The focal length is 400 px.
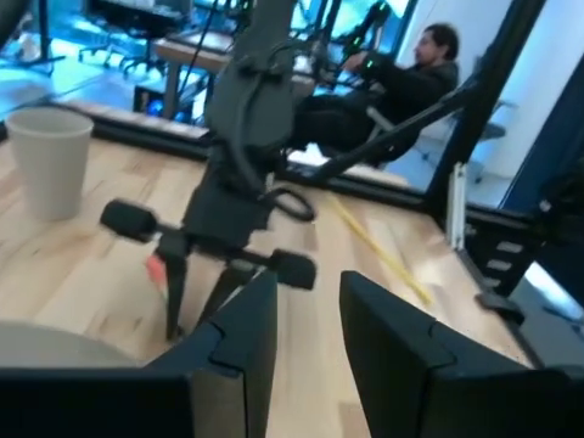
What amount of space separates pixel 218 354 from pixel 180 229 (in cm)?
30.2

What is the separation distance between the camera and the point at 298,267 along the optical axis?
13.85 inches

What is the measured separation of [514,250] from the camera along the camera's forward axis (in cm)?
78.9

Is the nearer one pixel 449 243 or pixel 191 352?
pixel 191 352

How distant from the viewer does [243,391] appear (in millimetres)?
56

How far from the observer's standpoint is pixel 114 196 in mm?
525

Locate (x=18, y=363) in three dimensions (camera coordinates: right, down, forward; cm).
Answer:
(-20.3, 10.7, 28.1)

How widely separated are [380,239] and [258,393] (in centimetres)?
56.6

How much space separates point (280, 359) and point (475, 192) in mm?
3859

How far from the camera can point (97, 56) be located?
11.836 ft

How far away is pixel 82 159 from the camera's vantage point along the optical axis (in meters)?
0.43

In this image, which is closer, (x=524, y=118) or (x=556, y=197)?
(x=556, y=197)

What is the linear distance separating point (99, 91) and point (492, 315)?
3489 mm

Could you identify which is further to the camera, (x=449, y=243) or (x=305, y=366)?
(x=449, y=243)

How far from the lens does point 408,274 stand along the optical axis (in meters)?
0.55

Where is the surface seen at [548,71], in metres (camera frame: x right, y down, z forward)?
(2.263, -1.309, 3.568)

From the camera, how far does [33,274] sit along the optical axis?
363 millimetres

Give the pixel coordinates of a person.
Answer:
(432, 61)
